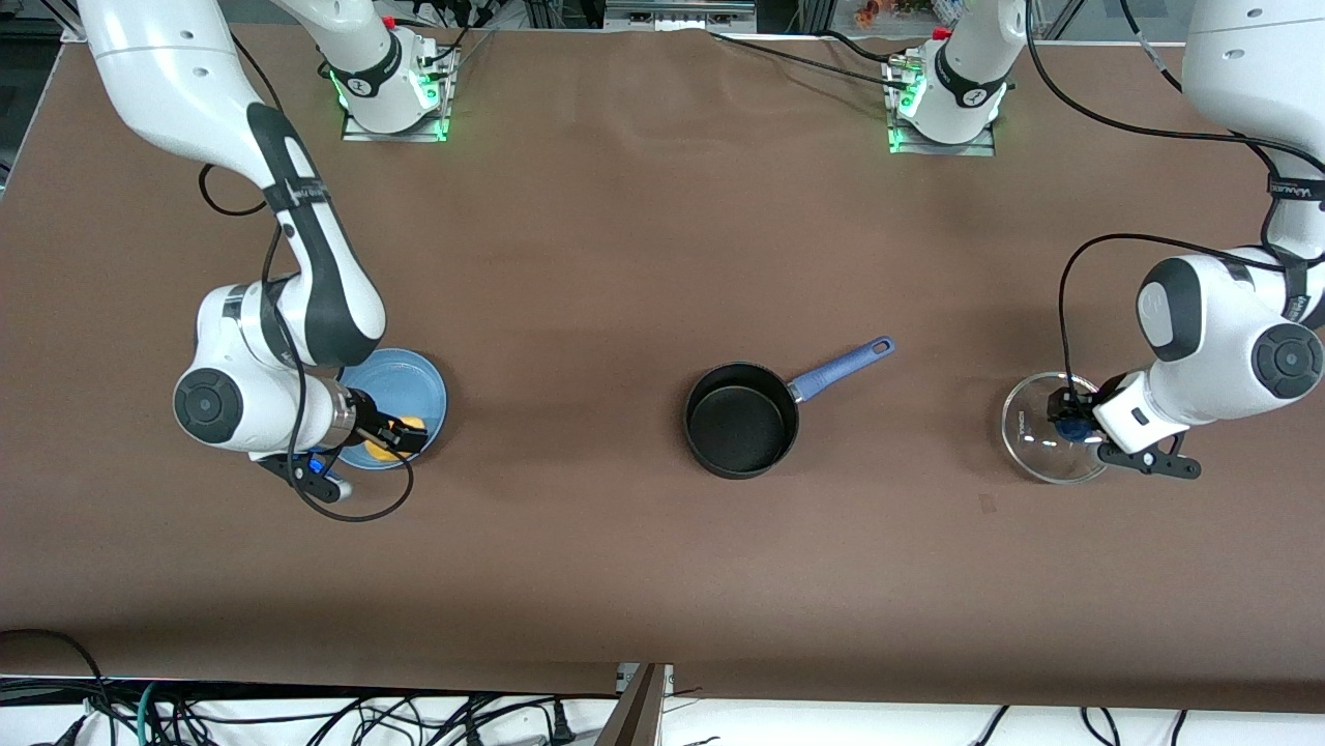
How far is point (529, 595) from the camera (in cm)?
99.7
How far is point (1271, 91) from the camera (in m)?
0.595
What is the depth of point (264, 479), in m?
1.053
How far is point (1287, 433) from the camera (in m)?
1.080
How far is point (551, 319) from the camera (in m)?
1.141
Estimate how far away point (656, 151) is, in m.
1.230
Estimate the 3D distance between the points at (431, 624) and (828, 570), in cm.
59.0
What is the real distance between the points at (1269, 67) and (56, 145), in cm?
179.8
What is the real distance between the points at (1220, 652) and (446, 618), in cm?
112.3
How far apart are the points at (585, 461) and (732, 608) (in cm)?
31.3
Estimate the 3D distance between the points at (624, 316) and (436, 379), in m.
0.324
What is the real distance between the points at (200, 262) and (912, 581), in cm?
129.3
